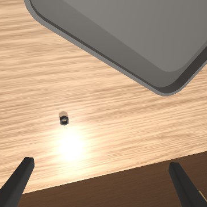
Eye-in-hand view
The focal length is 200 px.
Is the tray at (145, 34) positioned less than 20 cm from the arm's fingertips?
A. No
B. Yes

A

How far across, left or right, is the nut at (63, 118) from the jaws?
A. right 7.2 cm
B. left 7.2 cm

B

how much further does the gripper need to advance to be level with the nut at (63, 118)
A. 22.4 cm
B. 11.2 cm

A

